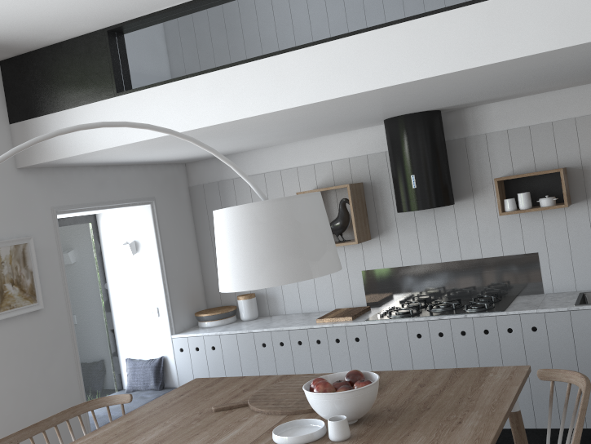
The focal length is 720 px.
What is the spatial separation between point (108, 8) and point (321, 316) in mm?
2871

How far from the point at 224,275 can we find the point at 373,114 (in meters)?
2.50

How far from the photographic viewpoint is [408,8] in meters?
3.51

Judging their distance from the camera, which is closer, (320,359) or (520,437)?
(520,437)

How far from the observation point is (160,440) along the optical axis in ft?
10.1

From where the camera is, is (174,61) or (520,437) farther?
(174,61)

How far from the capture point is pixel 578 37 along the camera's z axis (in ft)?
10.3

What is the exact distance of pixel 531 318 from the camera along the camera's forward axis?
182 inches

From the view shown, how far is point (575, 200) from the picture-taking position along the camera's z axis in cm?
497

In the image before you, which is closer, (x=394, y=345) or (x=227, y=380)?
(x=227, y=380)

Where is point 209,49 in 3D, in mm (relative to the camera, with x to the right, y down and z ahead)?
(-486, -963, 4018)

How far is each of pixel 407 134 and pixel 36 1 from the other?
2.57 m

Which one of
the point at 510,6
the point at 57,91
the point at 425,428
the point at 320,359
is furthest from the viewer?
the point at 320,359

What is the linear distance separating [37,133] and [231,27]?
1483 mm

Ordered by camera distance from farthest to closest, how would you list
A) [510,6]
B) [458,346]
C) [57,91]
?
[458,346] → [57,91] → [510,6]

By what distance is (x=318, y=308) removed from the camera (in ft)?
19.3

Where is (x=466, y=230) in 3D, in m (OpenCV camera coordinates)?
(1.26, 0.06, 5.31)

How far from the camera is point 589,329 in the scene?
4.47 m

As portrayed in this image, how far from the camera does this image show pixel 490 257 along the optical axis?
5.25m

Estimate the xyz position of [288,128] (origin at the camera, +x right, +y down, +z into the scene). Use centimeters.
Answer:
(-5, -62, 475)

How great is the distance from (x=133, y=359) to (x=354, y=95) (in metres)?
3.41

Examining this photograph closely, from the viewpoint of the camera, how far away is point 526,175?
4864mm

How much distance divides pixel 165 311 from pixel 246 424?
289 cm
